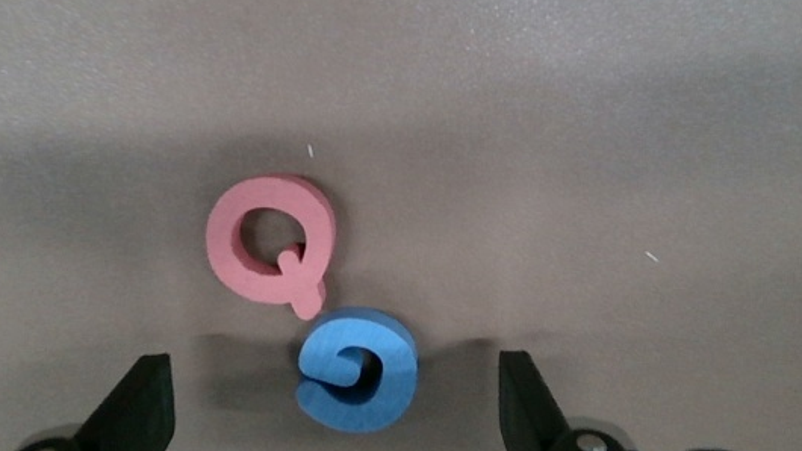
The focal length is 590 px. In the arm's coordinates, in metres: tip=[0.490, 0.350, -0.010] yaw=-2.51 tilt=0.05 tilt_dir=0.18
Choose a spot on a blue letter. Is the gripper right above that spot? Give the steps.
Blue letter: pixel (359, 370)
Going straight down, the gripper lands at: (335, 365)
Gap right in the image ≈ 0.007 m
Gap up in the image ≈ 0.005 m
Image right, in the arm's axes = (cos(yaw), sin(yaw)) = (cos(-2.51), sin(-2.51)) = (-0.807, -0.590)
Image up, in the arm's axes = (-sin(yaw), cos(yaw)) = (0.590, -0.807)
Move = gap right · image right + gap up · image up = 0.007 · (-0.807, -0.590) + 0.005 · (0.590, -0.807) = (-0.003, -0.008) m
Goal = tip + move = (0.490, 0.350) + (-0.003, -0.008) = (0.487, 0.342) m
Distance to move = √((-0.003)² + (-0.008)²) = 0.009 m
Lined up (within 0.02 m)? 0.009 < 0.02, so yes
